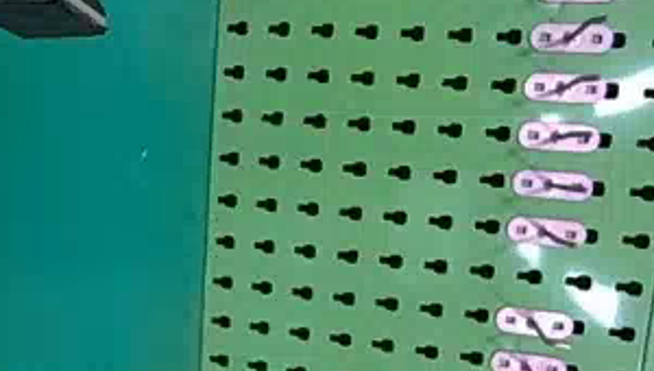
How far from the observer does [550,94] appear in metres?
0.493

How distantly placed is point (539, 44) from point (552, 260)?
22.8cm

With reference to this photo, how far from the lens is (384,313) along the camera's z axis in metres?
0.536

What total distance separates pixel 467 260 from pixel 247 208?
10.28 inches

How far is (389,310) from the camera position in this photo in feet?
1.754

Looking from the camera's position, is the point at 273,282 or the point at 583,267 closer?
the point at 583,267

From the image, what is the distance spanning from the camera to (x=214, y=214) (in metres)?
0.573

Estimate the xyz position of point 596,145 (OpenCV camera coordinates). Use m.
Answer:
(0.279, -0.042, 0.484)

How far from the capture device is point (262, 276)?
0.564 m

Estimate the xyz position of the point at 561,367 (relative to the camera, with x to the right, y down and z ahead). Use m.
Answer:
(0.256, 0.199, 0.498)

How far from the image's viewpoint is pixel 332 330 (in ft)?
1.804

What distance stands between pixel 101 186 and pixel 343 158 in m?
0.255

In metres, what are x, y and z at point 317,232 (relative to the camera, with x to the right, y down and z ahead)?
(-0.011, 0.055, 0.548)

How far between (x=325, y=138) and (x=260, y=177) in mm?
91

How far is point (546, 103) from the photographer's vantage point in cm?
49.5

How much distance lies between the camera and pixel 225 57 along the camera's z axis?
0.564m

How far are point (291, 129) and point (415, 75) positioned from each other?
0.500 feet

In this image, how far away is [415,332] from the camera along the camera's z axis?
0.530 m

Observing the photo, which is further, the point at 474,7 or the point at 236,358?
the point at 236,358

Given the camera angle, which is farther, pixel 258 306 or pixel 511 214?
pixel 258 306

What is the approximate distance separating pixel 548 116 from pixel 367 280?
0.264 m
